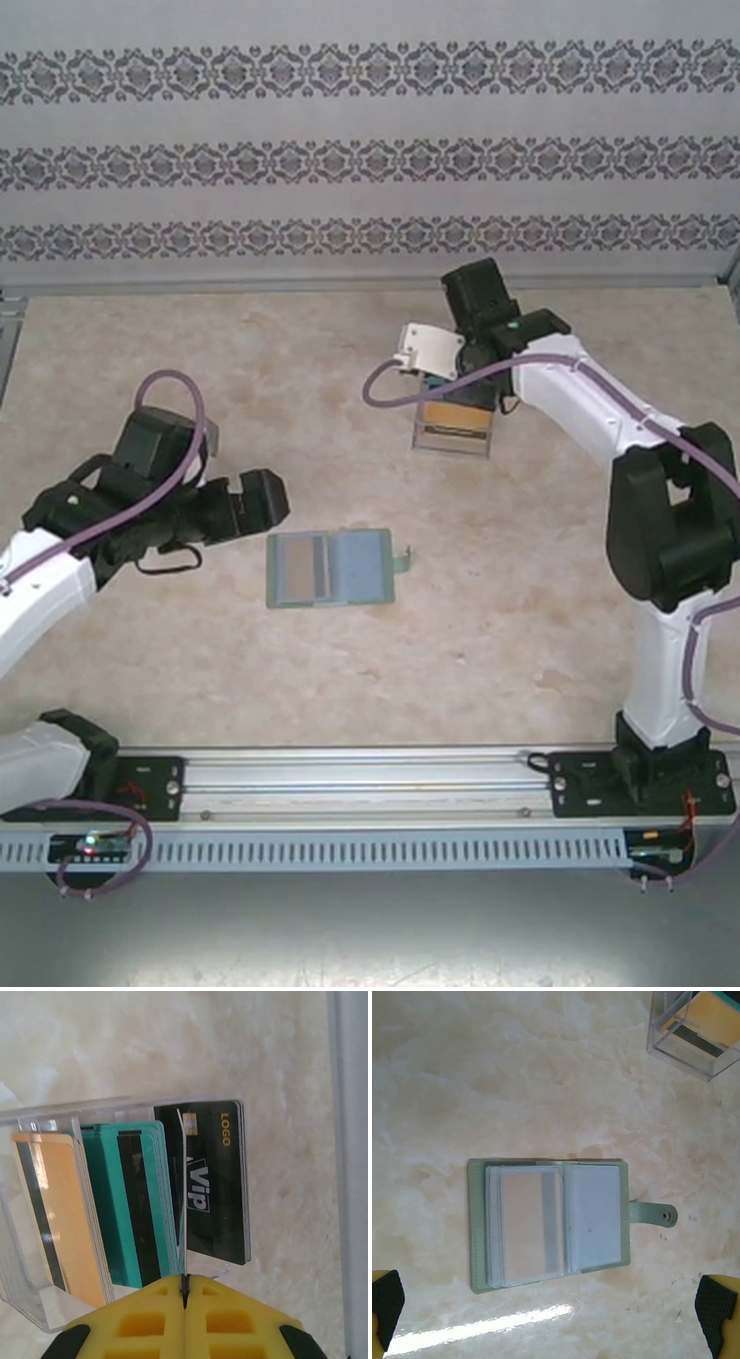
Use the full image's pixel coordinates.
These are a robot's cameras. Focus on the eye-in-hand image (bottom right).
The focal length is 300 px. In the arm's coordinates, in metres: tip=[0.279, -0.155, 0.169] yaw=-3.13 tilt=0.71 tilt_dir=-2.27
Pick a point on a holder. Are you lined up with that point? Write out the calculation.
Holder: pixel (548, 1225)
Where the gripper would land if it went straight down: (450, 1233)
Error right in the image ≈ 0.079 m
Error up in the image ≈ 0.004 m
Image right, in the arm's axes = (cos(yaw), sin(yaw)) = (cos(-3.13), sin(-3.13)) = (-1.000, -0.012)
Image up, in the arm's axes = (-sin(yaw), cos(yaw)) = (0.012, -1.000)
Move = error right × image right + error up × image up = 0.079 × (-1.000, -0.012) + 0.004 × (0.012, -1.000) = (-0.079, -0.005) m
New position = tip + move = (0.279, -0.155) + (-0.079, -0.005) = (0.200, -0.160) m
Distance to move = √((-0.079)² + (-0.005)²) = 0.079 m
Lined up (within 0.02 m)? 0.079 ≥ 0.02, so no
